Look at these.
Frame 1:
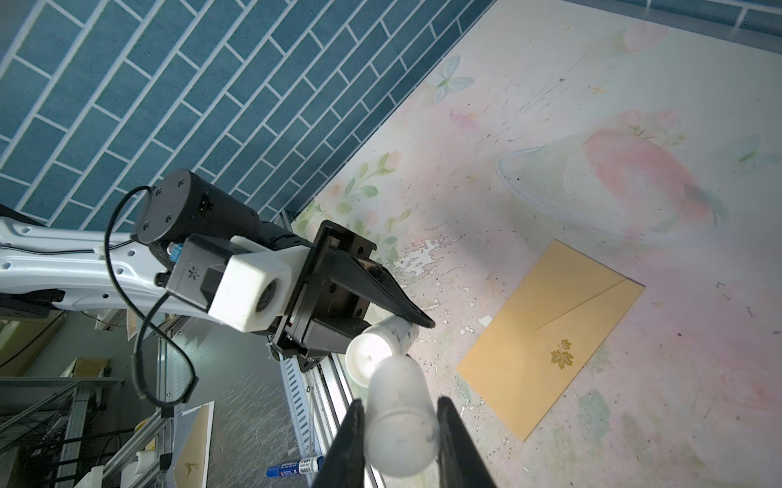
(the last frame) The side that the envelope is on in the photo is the right.
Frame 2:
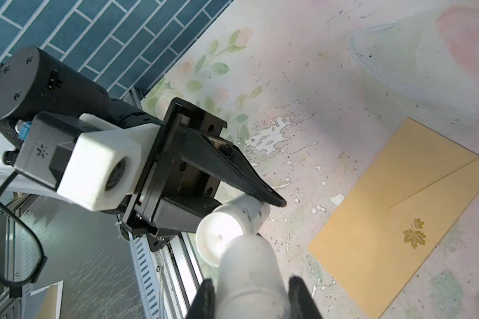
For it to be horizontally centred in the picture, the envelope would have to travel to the left.
